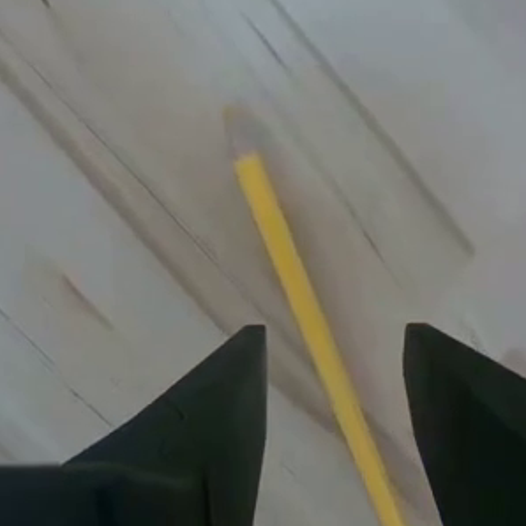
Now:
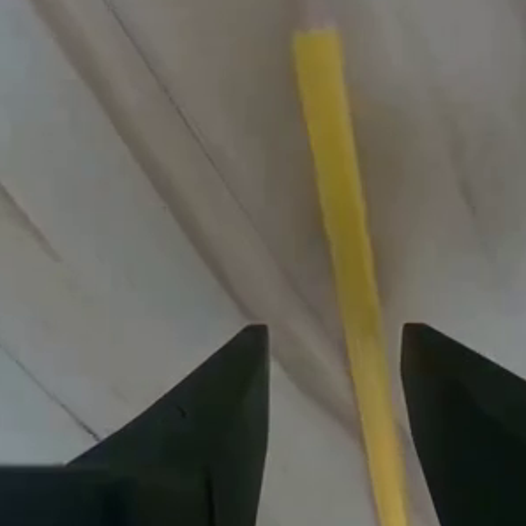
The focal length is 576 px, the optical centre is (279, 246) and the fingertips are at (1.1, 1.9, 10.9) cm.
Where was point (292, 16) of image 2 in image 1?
[228, 150]
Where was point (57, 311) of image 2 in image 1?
[115, 367]
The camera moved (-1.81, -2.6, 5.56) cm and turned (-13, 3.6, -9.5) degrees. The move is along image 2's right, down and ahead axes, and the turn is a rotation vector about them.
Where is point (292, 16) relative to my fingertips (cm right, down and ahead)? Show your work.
Match in image 1: (228, 150)
Lens distortion: small
Without the rotation = (228, 150) rotated by (13, -3.6, 9.5) degrees = (216, -4)
Shift in x = 216 − 292 = -76 px
Pixels from centre = 216 − 279 = -63 px
Depth = (focal length × move right − pixels from centre × move ahead) / shift = (576 × (-1.81) − (-63) × 5.56) / (-76) = (-1042.56 − (-350.28)) / (-76) = -692.28 / (-76) = 9.1 cm
Right of the camera = (x − centre x) × depth / focal length = (292 − 279) × 9.1 / 576 = 0.2 cm
Down from the camera = (y − centre y) × depth / focal length = (16 − 246) × 9.1 / 576 = -3.6 cm
From the fingertips = (right, down, depth) − fingertips = (0.2, -3.6, 9.1) − (1.1, 1.9, 10.9) = (-0.9, -5.5, -1.8) cm
Between the fingers? no
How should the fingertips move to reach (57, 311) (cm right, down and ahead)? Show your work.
Match in image 1: (115, 367)
Lens distortion: small
Without the rotation = (115, 367) rotated by (13, -3.6, 9.5) degrees = (71, 205)
Shift in y = 205 − 311 = -106 px
Pixels from centre = 205 − 246 = -41 px
Depth = (focal length × move down − pixels from centre × move ahead) / shift = (576 × (-2.6) − (-41) × 5.56) / (-106) = (-1497.6 − (-227.96)) / (-106) = -1269.64 / (-106) = 12.0 cm
Right of the camera = (x − centre x) × depth / focal length = (57 − 279) × 12.0 / 576 = -4.6 cm
Down from the camera = (y − centre y) × depth / focal length = (311 − 246) × 12.0 / 576 = 1.4 cm
From the fingertips = (right, down, depth) − fingertips = (-4.6, 1.4, 12.0) − (1.1, 1.9, 10.9) = (-5.7, -0.5, 1.1) cm
Between the fingers? no
